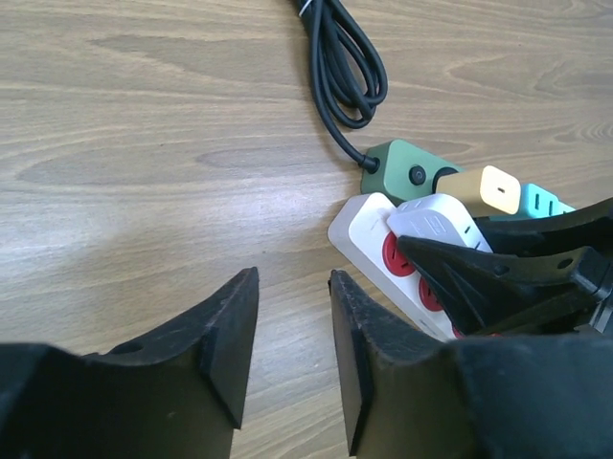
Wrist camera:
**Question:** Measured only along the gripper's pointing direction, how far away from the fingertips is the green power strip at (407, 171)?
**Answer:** Approximately 13.6 centimetres.

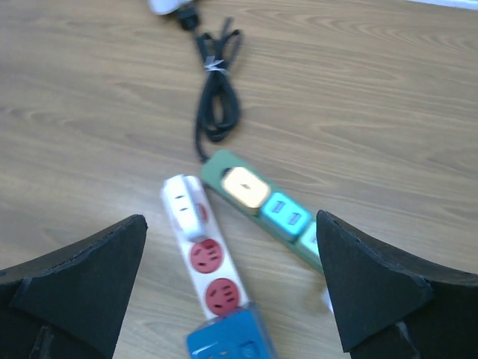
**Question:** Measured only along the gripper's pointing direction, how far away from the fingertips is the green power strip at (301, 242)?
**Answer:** Approximately 4.8 centimetres.

